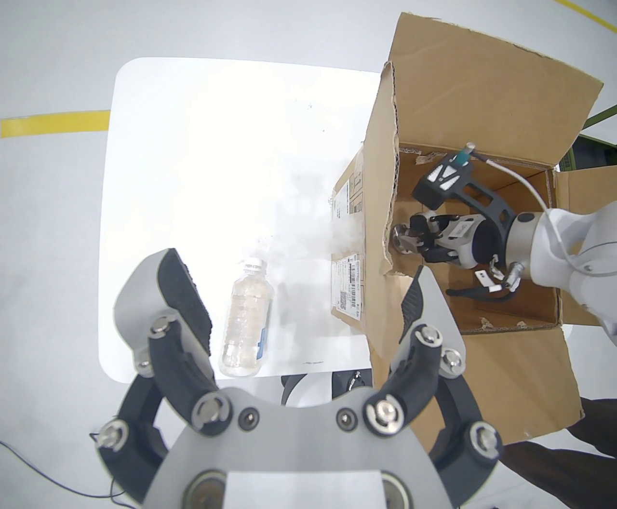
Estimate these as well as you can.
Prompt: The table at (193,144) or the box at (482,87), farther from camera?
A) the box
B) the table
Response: B)

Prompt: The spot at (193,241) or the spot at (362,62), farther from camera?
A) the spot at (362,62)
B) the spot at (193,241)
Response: A)

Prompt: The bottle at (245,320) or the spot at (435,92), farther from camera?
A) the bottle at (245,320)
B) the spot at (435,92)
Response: A)

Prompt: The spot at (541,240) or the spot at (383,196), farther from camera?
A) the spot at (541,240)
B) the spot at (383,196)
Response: A)

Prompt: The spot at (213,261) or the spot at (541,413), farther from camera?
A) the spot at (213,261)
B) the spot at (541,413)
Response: A)

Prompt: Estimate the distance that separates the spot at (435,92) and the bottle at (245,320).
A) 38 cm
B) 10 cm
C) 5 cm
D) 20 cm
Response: A)

